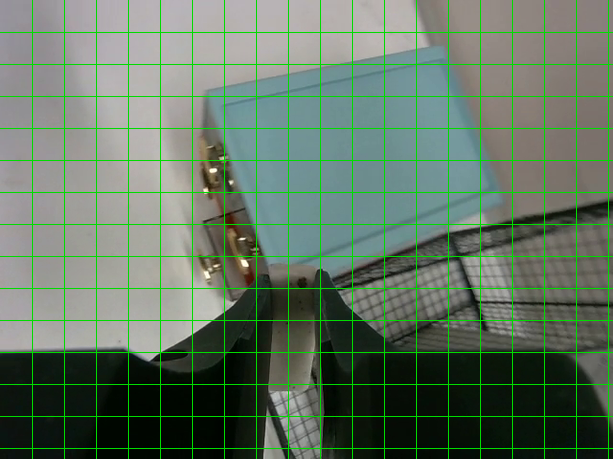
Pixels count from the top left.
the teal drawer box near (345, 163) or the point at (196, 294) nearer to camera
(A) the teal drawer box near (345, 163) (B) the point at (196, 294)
A
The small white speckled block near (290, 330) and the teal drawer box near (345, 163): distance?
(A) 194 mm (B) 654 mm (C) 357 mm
A
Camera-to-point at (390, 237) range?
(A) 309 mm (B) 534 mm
A
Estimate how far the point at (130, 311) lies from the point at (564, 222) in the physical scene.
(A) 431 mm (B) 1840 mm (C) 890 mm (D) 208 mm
A
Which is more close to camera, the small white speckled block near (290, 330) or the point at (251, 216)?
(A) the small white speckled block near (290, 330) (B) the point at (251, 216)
A
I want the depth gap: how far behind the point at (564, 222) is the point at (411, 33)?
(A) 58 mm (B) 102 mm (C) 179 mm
C
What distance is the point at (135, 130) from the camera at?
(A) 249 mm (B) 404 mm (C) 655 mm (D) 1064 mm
B
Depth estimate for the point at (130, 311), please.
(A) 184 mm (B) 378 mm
B
